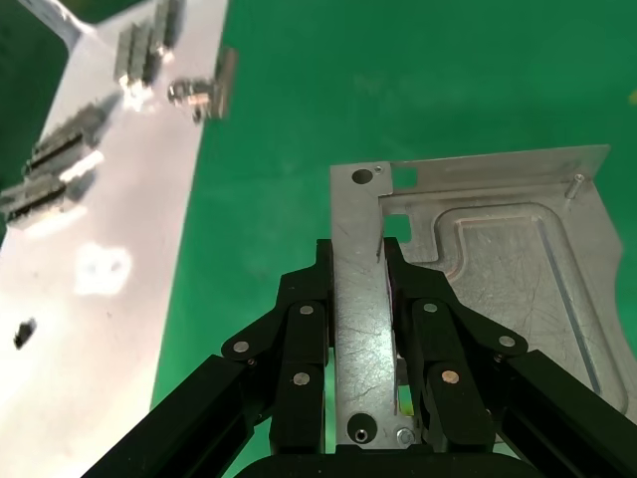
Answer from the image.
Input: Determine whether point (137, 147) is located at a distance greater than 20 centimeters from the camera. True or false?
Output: True
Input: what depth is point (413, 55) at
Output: I'd estimate 28.9 centimeters.
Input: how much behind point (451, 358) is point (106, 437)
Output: It's 32.6 centimeters farther away.
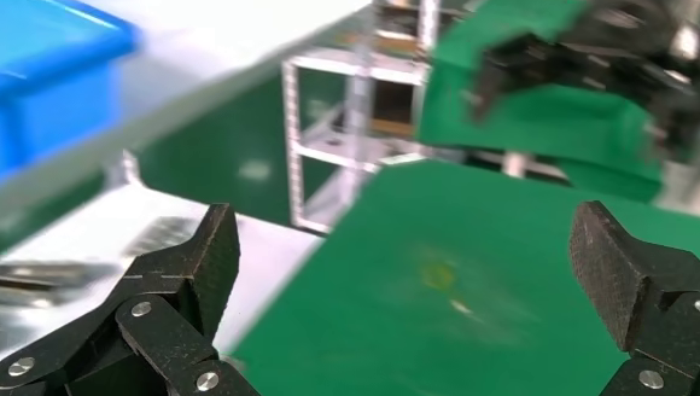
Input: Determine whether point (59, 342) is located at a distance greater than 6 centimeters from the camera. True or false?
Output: True
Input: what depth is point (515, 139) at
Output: I'd estimate 143.6 centimeters.
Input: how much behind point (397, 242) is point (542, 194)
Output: It's 12.0 centimeters farther away.
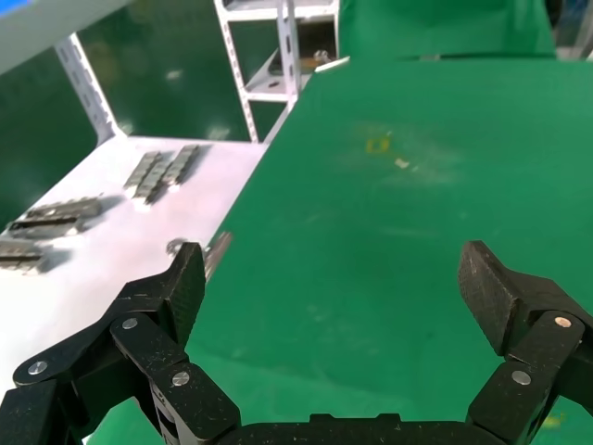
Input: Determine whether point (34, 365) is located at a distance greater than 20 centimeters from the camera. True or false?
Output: False
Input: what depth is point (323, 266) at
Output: I'd estimate 40.4 centimeters.
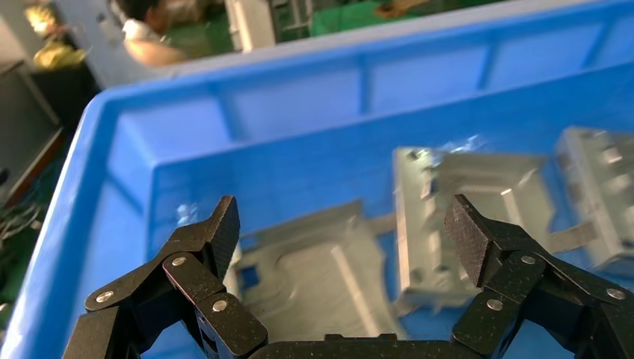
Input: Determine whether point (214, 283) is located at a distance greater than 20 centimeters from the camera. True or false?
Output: False
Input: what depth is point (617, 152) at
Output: I'd estimate 23.1 centimeters.
